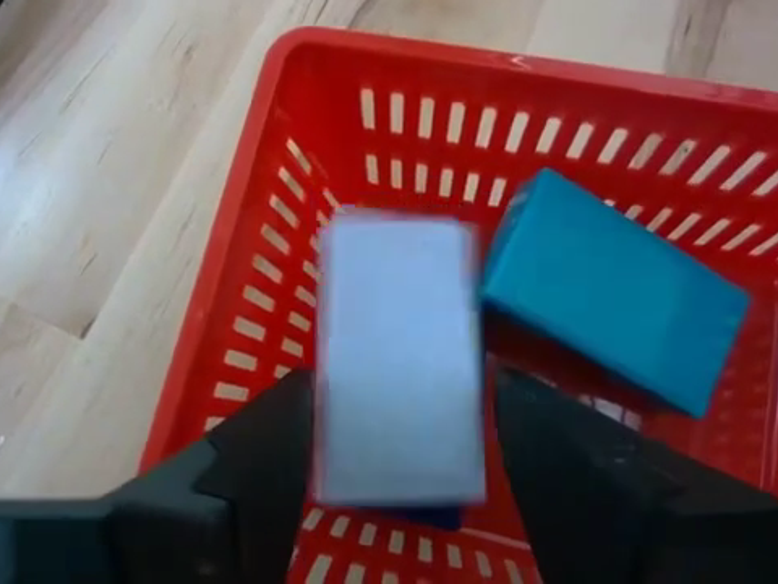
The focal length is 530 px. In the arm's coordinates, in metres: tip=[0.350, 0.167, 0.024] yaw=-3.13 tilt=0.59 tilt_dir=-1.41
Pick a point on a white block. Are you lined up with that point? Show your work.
White block: at (401, 357)
Going straight down, the gripper lands at: (408, 388)
Gap right in the image ≈ -0.001 m
Gap up in the image ≈ 0.006 m
Image right, in the arm's axes = (cos(yaw), sin(yaw)) = (cos(-3.13), sin(-3.13)) = (-1.000, -0.012)
Image up, in the arm's axes = (-sin(yaw), cos(yaw)) = (0.012, -1.000)
Move = gap right × image right + gap up × image up = -0.001 × (-1.000, -0.012) + 0.006 × (0.012, -1.000) = (0.001, -0.006) m
New position = tip + move = (0.350, 0.167) + (0.001, -0.006) = (0.351, 0.161) m
Distance to move = √(0.001² + (-0.006)²) = 0.006 m
Lined up (within 0.02 m)? 0.006 < 0.02, so yes
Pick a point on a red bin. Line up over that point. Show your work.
Red bin: at (242, 325)
Going straight down, the gripper lands at: (408, 388)
Gap right in the image ≈ -0.035 m
Gap up in the image ≈ 0.013 m
Image right, in the arm's axes = (cos(yaw), sin(yaw)) = (cos(-3.13), sin(-3.13)) = (-1.000, -0.012)
Image up, in the arm's axes = (-sin(yaw), cos(yaw)) = (0.012, -1.000)
Move = gap right × image right + gap up × image up = -0.035 × (-1.000, -0.012) + 0.013 × (0.012, -1.000) = (0.035, -0.013) m
New position = tip + move = (0.350, 0.167) + (0.035, -0.013) = (0.385, 0.154) m
Distance to move = √(0.035² + (-0.013)²) = 0.037 m
Lined up to begin with (within 0.02 m)? 0.037 ≥ 0.02, so no
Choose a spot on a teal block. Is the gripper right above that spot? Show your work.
Teal block: at (615, 292)
Going straight down, the gripper lands at: (408, 388)
Gap right in the image ≈ 0.047 m
Gap up in the image ≈ 0.021 m
Image right, in the arm's axes = (cos(yaw), sin(yaw)) = (cos(-3.13), sin(-3.13)) = (-1.000, -0.012)
Image up, in the arm's axes = (-sin(yaw), cos(yaw)) = (0.012, -1.000)
Move = gap right × image right + gap up × image up = 0.047 × (-1.000, -0.012) + 0.021 × (0.012, -1.000) = (-0.047, -0.022) m
New position = tip + move = (0.350, 0.167) + (-0.047, -0.022) = (0.303, 0.145) m
Distance to move = √((-0.047)² + (-0.022)²) = 0.052 m
Lined up (within 0.02 m)? 0.052 ≥ 0.02, so no
